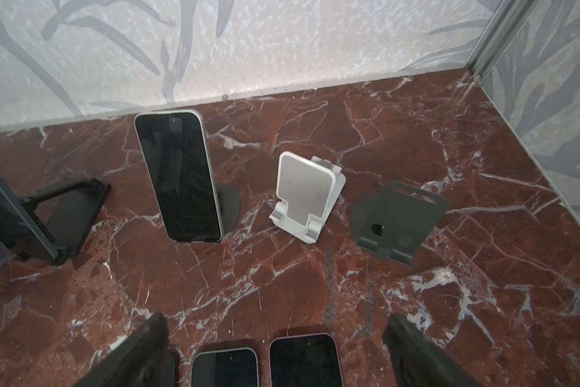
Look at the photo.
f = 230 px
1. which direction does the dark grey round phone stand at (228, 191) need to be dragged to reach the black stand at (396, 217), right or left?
Right.
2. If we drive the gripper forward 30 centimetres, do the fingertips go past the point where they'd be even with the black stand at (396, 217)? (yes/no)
Yes.
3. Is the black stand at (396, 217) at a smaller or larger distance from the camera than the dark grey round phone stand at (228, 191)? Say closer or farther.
Closer.
